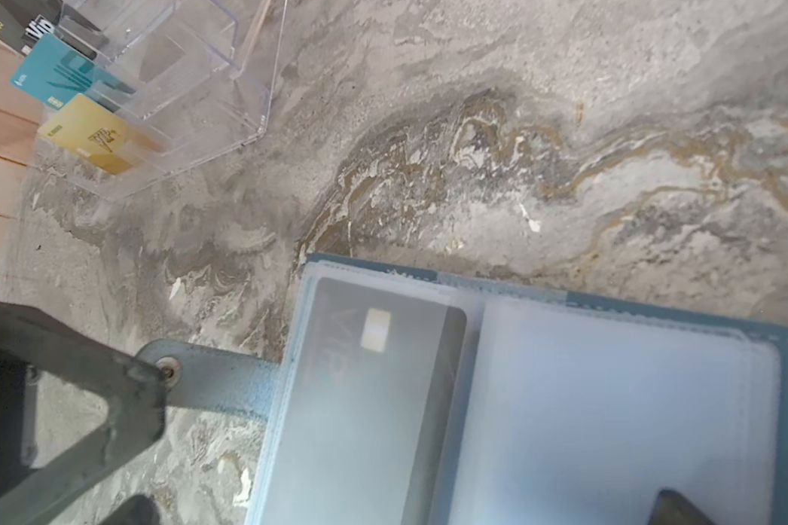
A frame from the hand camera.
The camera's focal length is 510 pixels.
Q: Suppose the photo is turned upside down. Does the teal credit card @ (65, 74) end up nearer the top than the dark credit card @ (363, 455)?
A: No.
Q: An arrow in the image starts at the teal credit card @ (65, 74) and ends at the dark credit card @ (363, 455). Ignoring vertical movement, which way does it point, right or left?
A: Right.
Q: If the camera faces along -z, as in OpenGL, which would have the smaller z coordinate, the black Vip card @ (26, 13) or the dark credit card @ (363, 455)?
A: The black Vip card.
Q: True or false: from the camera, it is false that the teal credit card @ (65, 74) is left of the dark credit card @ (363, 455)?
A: False.
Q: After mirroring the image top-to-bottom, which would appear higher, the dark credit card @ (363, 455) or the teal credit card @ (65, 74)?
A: The dark credit card.
